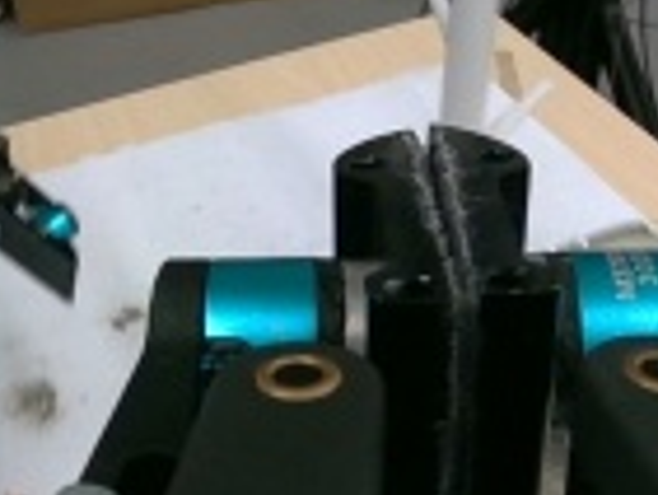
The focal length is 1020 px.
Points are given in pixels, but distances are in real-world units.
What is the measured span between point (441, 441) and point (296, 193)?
1.619ft

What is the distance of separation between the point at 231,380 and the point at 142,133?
602 mm

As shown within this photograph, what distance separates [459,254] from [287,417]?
3.1 cm

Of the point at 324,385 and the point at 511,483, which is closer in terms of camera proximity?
the point at 324,385

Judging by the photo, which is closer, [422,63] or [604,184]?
[604,184]

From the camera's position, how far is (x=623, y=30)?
5.047ft

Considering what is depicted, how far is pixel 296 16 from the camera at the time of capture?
6.786 feet

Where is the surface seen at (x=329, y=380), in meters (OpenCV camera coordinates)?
(0.000, 0.010, 0.077)

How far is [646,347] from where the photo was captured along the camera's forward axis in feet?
0.258

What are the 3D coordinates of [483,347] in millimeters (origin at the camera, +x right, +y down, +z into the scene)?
(14, 9, 90)

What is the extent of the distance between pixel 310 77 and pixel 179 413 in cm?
63.9

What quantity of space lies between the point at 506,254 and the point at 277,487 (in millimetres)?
40

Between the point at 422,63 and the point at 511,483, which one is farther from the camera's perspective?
the point at 422,63

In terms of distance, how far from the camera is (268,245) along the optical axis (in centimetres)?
55.2

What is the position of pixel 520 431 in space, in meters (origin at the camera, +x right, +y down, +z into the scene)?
(0.018, 0.017, 0.093)

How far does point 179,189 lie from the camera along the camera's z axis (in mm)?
587

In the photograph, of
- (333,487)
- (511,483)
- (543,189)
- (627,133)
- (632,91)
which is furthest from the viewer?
(632,91)

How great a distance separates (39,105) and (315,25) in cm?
56.5

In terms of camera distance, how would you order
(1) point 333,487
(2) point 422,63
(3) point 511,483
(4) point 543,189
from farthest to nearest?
1. (2) point 422,63
2. (4) point 543,189
3. (3) point 511,483
4. (1) point 333,487

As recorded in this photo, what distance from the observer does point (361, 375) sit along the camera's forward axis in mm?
76

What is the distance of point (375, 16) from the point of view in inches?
81.42

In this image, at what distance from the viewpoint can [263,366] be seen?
0.256 feet

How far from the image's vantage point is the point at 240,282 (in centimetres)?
9.7
